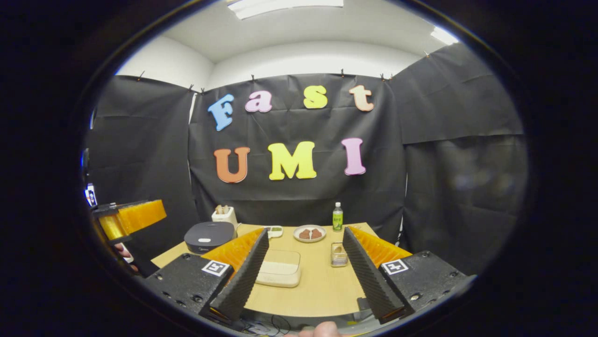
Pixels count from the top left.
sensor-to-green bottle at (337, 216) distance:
864mm
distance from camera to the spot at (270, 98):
1127mm
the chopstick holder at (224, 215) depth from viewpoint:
810mm
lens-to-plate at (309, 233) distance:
854mm
